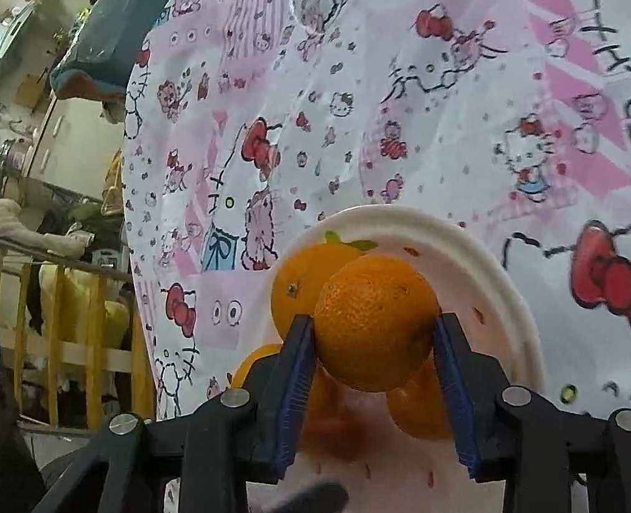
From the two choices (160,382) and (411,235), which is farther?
(160,382)

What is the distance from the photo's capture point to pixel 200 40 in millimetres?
401

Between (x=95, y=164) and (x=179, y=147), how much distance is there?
7.251ft

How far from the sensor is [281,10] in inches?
13.31

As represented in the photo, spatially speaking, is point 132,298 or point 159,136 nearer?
point 159,136

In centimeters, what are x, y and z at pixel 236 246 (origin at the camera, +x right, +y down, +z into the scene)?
(-6.1, -0.7, 29.6)

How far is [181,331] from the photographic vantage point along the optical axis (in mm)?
328

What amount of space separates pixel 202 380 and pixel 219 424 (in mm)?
259

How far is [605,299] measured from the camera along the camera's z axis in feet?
0.357

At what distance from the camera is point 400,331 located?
10.8 centimetres

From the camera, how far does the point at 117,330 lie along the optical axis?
167.8 centimetres

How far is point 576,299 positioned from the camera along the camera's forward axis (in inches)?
4.68

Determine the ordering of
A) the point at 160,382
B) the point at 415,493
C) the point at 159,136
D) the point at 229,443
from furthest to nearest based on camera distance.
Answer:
the point at 159,136, the point at 160,382, the point at 415,493, the point at 229,443

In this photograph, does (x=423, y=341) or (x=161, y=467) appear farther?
(x=423, y=341)

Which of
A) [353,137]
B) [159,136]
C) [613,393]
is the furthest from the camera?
[159,136]

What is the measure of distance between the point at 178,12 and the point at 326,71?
0.982ft

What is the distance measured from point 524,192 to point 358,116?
116 millimetres

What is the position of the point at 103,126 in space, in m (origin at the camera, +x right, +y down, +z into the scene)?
(-1.449, -0.817, 2.198)

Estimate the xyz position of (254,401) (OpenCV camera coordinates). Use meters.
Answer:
(-0.014, 0.032, 0.081)

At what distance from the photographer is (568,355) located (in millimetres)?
117

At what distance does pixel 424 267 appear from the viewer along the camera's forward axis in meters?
0.175

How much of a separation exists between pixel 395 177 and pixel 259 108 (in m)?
0.176

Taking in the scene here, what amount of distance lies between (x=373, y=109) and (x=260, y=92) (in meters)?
0.155
